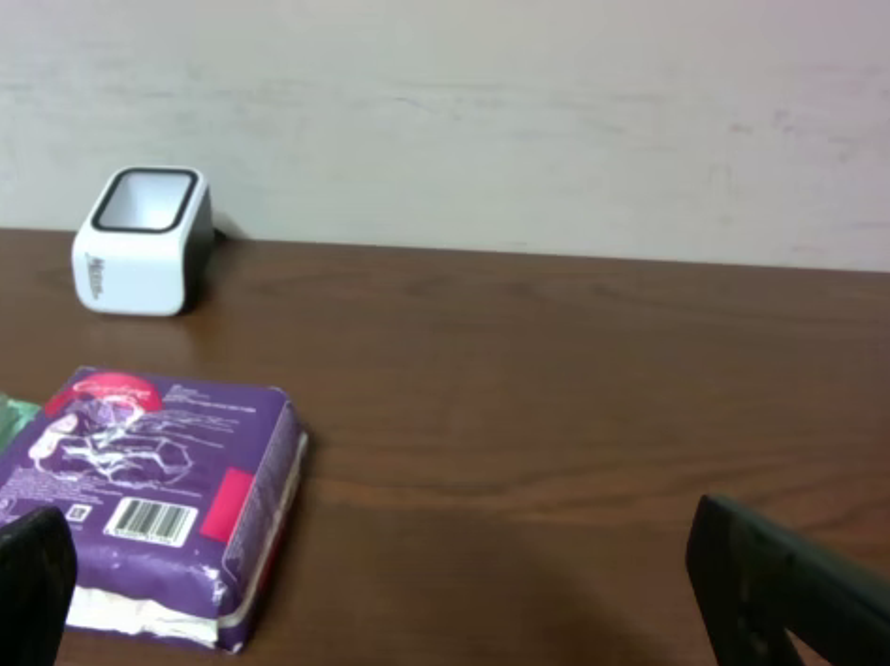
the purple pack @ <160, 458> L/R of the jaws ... left
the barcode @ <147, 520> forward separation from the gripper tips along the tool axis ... 111 millimetres
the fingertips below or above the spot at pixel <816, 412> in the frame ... below
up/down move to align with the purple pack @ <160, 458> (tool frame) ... 85 millimetres down
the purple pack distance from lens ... 262 millimetres
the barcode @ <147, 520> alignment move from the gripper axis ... 87 millimetres to the left, 91 millimetres down
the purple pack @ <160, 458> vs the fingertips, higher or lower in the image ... higher
